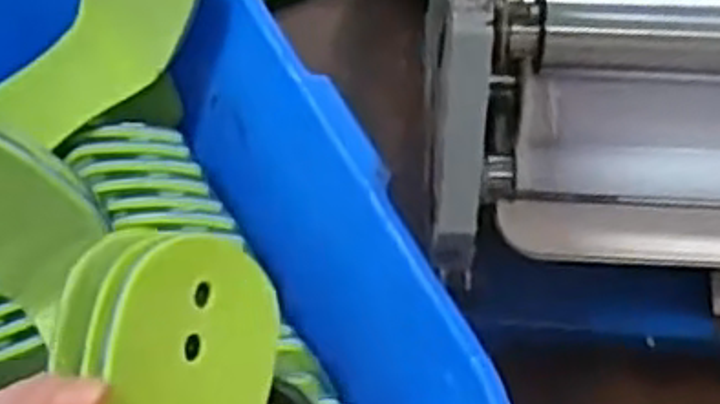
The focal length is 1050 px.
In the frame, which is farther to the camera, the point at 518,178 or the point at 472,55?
the point at 518,178

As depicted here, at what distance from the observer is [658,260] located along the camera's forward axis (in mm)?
620

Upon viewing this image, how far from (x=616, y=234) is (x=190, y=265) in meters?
0.351

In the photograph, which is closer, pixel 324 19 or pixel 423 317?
pixel 423 317

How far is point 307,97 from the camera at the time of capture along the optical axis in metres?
0.585

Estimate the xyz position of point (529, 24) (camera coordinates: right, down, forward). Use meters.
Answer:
(0.090, -0.094, 0.562)

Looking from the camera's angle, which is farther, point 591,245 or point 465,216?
point 591,245

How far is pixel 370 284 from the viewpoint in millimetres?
576

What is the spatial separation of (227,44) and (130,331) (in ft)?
1.110

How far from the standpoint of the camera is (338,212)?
23.15 inches

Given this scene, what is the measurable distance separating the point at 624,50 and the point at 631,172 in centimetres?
7.1

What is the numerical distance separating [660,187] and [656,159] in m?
0.016

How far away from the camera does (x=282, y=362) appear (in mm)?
577

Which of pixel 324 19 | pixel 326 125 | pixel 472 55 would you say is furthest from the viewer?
pixel 324 19

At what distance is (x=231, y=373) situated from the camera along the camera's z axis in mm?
333

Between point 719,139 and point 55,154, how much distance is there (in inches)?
15.44

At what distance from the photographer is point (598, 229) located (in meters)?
0.619

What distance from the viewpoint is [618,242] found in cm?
61.9

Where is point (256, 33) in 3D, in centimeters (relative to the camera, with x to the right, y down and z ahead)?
(-6.0, -9.8, 60.7)

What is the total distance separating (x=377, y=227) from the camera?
0.559 m

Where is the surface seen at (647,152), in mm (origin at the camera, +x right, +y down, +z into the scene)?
(165, -29, 612)

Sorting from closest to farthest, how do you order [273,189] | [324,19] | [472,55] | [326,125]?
[472,55]
[326,125]
[273,189]
[324,19]

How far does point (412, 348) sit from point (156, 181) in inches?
7.79
